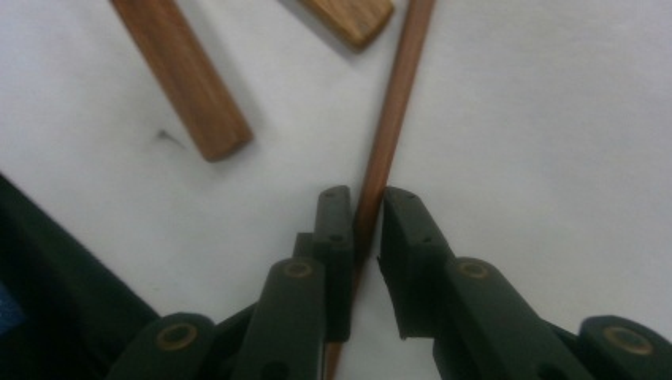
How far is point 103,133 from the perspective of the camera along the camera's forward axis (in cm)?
10.5

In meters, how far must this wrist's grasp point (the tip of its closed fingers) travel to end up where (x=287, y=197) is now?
0.025

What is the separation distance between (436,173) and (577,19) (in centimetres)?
6.1

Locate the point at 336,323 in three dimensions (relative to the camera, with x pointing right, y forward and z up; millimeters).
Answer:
(0, 68, -26)

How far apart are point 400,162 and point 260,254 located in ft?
0.175

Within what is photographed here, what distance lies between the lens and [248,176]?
0.354 ft

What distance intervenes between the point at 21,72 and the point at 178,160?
5.2cm

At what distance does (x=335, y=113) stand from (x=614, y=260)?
10.3 centimetres

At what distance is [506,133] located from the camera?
0.106 meters

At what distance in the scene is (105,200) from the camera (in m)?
0.108

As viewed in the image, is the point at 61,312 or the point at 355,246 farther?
the point at 61,312

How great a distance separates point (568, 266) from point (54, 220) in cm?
16.8

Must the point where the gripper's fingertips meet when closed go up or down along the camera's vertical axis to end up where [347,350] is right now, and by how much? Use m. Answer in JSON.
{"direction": "down", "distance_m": 0.048}

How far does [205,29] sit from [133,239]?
2.74 inches

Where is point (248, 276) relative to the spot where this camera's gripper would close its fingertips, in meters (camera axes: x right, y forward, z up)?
(-0.037, 0.000, -0.022)

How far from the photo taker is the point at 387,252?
0.282ft

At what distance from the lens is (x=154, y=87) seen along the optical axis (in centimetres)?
10.3

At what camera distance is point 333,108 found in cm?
10.5

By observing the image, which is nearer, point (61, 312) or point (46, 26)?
point (46, 26)

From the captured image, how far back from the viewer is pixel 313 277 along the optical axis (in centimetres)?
6.2

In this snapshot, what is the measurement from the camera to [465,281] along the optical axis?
6.2cm

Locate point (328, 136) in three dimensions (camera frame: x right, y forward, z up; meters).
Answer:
(-0.002, 0.106, 0.016)

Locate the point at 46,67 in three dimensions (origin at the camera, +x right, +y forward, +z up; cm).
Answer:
(-8.6, 10.2, 3.7)

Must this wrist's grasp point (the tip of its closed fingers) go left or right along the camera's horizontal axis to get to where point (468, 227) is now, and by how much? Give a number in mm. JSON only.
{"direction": "right", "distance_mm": 34}
